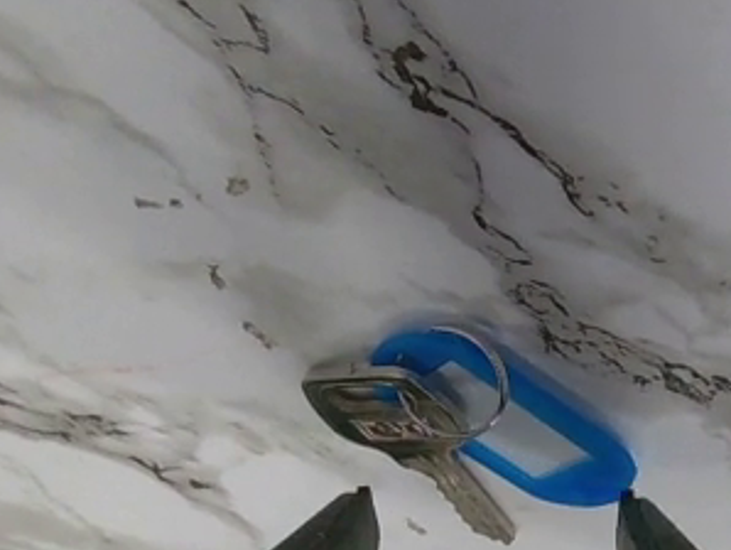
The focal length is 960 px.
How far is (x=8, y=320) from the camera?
6.31 inches

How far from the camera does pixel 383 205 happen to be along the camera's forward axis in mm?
126

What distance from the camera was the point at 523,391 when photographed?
0.471 ft

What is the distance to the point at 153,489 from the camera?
189mm

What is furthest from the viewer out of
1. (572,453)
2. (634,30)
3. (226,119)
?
(572,453)

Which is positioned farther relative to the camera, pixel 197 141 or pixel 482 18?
pixel 197 141

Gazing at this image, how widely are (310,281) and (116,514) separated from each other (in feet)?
0.284

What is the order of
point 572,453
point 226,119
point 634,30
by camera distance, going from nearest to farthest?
point 634,30
point 226,119
point 572,453

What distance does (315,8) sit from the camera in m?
0.110

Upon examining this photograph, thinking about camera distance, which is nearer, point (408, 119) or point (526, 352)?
point (408, 119)

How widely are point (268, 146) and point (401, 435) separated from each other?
53 millimetres

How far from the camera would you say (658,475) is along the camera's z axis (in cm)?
15.3

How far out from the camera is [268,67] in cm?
11.7

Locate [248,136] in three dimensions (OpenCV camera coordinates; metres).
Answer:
(-0.014, -0.016, 0.124)

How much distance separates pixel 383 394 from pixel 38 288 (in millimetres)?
53

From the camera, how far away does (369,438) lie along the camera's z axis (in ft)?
0.518

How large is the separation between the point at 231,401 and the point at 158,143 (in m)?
0.051

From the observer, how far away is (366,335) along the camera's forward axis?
14.4 centimetres

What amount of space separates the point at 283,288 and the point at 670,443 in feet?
0.211

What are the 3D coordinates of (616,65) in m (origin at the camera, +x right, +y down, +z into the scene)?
(0.027, -0.023, 0.105)

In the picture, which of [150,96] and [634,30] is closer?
[634,30]

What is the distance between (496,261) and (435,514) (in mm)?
65

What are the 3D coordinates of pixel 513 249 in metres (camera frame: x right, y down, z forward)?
(0.020, -0.003, 0.126)
